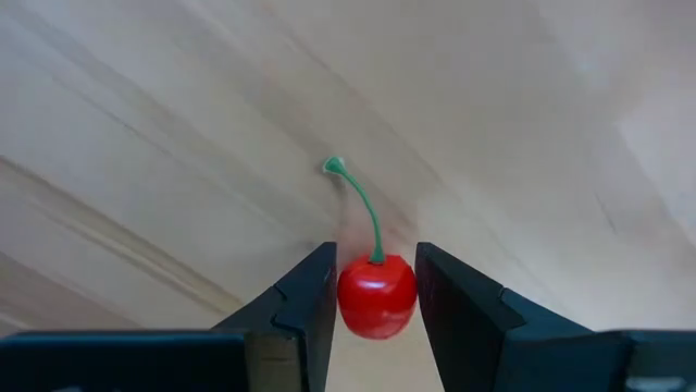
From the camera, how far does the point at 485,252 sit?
0.389ft

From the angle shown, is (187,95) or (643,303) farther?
(643,303)

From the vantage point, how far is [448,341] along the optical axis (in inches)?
3.18

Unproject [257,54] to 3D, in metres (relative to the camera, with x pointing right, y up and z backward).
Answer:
(-0.023, 0.036, -0.087)

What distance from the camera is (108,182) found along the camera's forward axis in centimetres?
9.9

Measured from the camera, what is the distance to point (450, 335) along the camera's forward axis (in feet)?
0.260

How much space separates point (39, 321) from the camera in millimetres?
119

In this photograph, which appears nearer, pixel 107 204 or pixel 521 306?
pixel 521 306

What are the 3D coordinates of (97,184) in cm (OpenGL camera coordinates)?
(-7.2, 0.4, -9.9)

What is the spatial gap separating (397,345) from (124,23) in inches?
5.22

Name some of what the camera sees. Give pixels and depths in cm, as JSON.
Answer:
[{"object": "small red cherry", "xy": [376, 294], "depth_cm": 9.7}, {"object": "thin green stem", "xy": [377, 255], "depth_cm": 10.6}]

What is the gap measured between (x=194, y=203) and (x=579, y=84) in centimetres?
11.3

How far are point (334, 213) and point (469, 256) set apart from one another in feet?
0.160

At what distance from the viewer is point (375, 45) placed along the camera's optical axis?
8.7 cm

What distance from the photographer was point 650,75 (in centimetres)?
9.6

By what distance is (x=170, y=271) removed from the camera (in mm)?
114

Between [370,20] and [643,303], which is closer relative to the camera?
[370,20]

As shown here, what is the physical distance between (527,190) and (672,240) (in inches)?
2.43
